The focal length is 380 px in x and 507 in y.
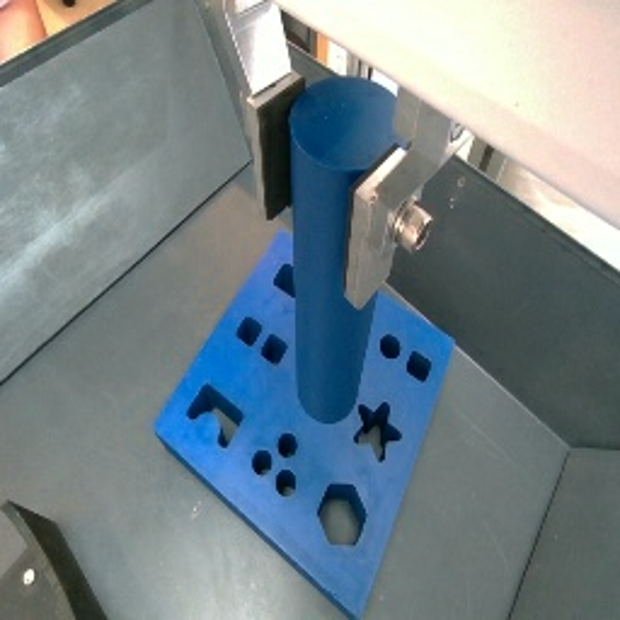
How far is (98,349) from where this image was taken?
1.498ft

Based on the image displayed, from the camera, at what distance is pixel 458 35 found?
0.207ft

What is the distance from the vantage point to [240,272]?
505mm

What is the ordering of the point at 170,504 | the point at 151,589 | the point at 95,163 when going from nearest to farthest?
the point at 151,589 < the point at 170,504 < the point at 95,163

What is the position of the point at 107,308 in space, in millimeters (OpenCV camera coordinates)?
(-250, -1, 481)

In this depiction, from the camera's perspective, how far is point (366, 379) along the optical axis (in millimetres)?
389

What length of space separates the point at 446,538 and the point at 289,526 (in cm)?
16.3

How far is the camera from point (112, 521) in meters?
0.377

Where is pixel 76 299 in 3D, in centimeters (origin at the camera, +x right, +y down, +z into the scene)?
(-28.4, -1.0, 47.0)

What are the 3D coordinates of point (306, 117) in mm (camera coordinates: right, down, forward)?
(1, -49, 129)

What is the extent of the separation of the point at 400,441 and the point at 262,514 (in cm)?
13.9

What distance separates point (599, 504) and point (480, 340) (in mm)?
158

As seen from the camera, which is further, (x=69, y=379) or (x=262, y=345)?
(x=69, y=379)

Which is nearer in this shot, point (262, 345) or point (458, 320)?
point (262, 345)

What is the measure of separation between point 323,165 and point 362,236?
2.1 cm

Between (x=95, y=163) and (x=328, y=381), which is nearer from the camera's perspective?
(x=328, y=381)

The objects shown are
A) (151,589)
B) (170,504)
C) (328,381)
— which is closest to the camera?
(328,381)

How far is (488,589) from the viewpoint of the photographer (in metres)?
0.355

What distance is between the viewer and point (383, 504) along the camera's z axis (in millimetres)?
338

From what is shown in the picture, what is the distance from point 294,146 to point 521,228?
1.057 feet

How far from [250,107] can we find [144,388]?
372mm

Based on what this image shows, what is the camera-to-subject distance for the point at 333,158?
0.391 feet

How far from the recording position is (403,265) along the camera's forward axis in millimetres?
476
